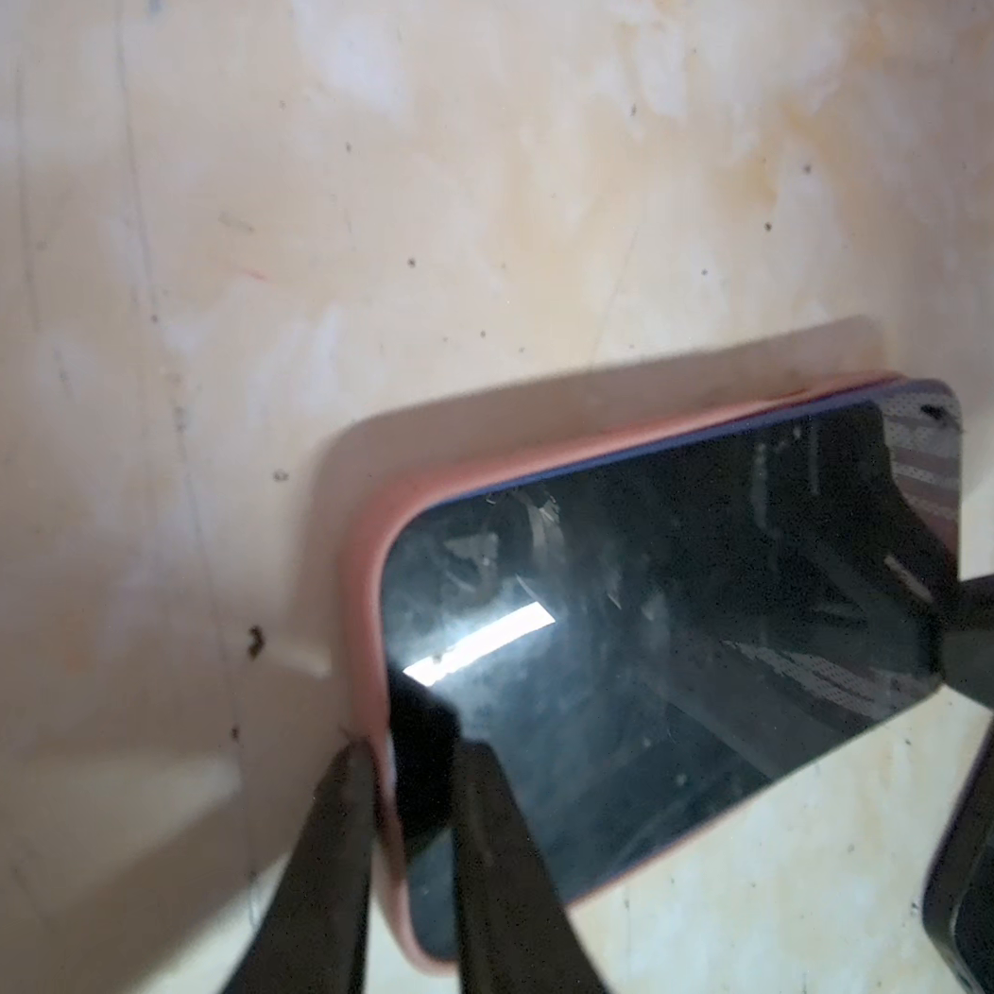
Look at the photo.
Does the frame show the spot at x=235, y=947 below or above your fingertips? below
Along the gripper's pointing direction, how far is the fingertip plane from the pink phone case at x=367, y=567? 0.008 m
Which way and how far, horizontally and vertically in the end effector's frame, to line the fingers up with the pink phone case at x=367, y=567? left 0.005 m, then up 0.032 m
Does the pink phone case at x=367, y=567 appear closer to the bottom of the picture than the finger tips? no
